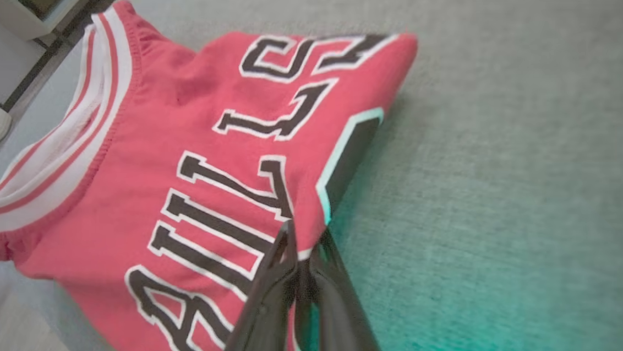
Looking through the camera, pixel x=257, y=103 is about 129 mm away.
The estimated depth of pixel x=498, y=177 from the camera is 94 mm.
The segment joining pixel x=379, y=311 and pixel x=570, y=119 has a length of 91 mm.
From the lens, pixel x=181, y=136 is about 136 mm away.
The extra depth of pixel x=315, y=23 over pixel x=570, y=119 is 73 mm.
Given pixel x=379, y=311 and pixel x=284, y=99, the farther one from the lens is pixel x=284, y=99.
